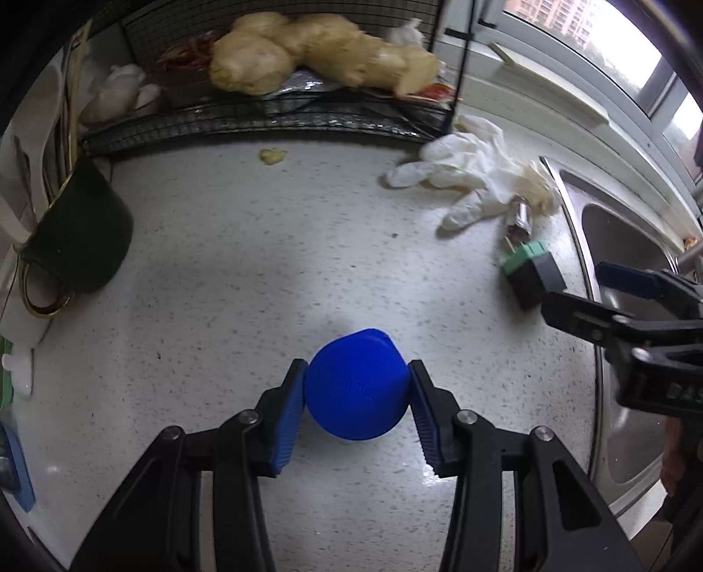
Question: What is the depth value of the spot at pixel 481,334 (centimeters)? Return JSON.
Answer: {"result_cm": 15.2}

Question: Between the spot at pixel 260,458 and the spot at pixel 405,308, which is at greater depth? Return JSON.
Answer: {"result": "spot at pixel 405,308"}

Question: Measure the spot at pixel 260,458 to the spot at pixel 515,101, straight line. Measure in centimeters. Return JSON.
Answer: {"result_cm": 40.0}

Question: What depth would a depth sensor at the camera report for the spot at pixel 391,141 (centimeters)? Return JSON.
Answer: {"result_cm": 20.5}

Question: Which of the spot at pixel 515,101 and the spot at pixel 406,267 is at the greater distance from the camera? Return JSON.
Answer: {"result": "spot at pixel 515,101"}

Question: How far off is the spot at pixel 340,130 from whoever took this picture (centimeters)? Return JSON.
Answer: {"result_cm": 17.8}

